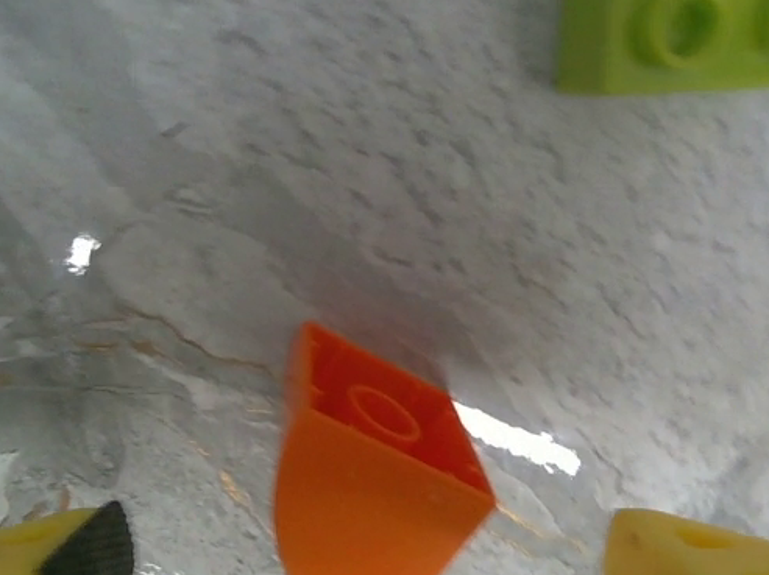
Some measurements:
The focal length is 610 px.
Someone wants to drag the orange lego @ x=382, y=497 to the lime green lego @ x=666, y=14. Do they drag it right or left in the picture?
right
The orange lego @ x=382, y=497 remains still. In the picture, must the lime green lego @ x=666, y=14 travel down or up to get to it?
down
